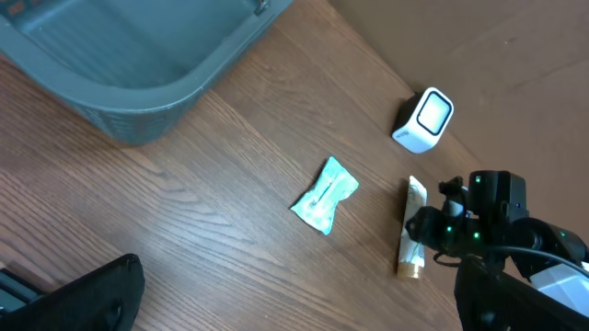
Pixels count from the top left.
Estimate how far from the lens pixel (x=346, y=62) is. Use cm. 67.5
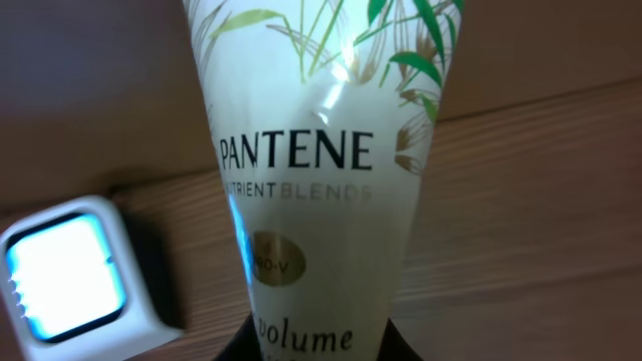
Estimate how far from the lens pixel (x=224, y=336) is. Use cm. 27.4
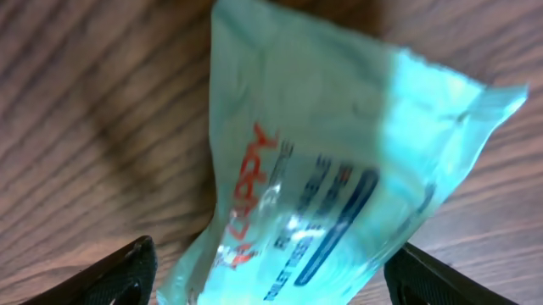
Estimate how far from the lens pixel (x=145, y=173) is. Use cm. 10.4
